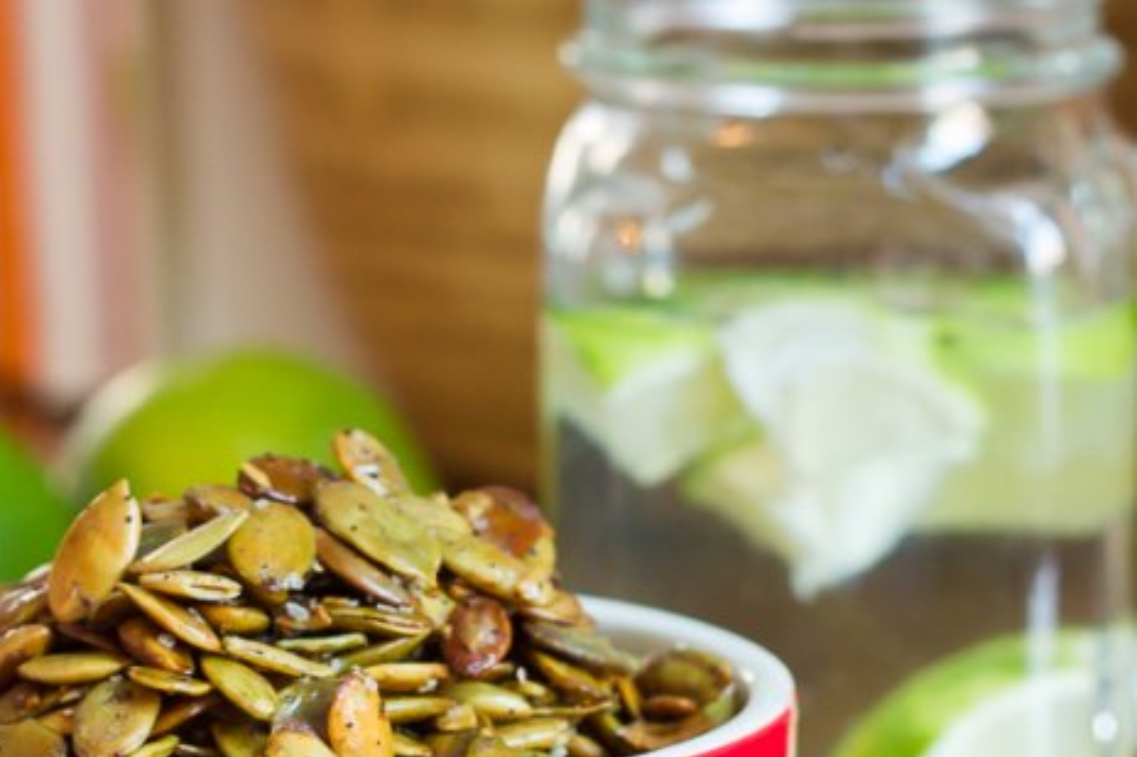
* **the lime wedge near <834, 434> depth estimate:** 20.6 inches
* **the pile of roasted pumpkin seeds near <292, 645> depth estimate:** 16.6 inches
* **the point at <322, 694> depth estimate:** 16.2 inches
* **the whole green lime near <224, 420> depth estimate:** 24.7 inches
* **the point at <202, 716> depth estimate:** 16.5 inches
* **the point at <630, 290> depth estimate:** 21.5 inches
